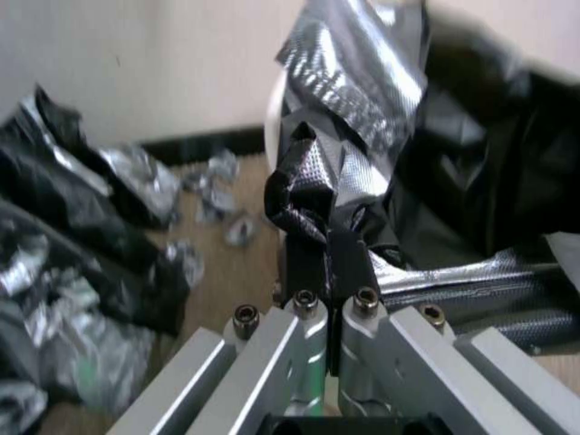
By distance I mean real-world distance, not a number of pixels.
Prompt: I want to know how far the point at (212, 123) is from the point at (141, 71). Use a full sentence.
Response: From the point at (212, 123) to the point at (141, 71) it is 132 mm.

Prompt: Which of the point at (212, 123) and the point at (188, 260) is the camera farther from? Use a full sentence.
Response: Of the point at (212, 123) and the point at (188, 260), the more distant from the viewpoint is the point at (212, 123).

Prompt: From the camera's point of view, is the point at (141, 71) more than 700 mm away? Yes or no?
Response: no

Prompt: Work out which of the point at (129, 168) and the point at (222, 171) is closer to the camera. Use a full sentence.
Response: Out of the point at (129, 168) and the point at (222, 171), closest to the camera is the point at (129, 168).

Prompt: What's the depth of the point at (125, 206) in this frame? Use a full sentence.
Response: The distance from the camera to the point at (125, 206) is 435 mm.

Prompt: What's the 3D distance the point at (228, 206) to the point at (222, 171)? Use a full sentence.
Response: Taking depth into account, the point at (228, 206) and the point at (222, 171) are 66 mm apart.

